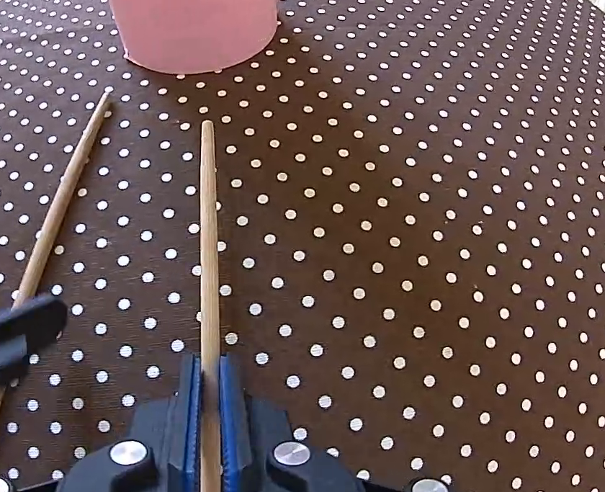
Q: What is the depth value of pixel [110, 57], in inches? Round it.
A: ~8 in
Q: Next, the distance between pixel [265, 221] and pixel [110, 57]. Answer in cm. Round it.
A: ~12 cm
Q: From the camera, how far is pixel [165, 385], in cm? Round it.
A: ~13 cm
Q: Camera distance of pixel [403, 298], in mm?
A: ~145 mm
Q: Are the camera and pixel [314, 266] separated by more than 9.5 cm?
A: yes
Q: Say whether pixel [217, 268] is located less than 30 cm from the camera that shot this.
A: yes
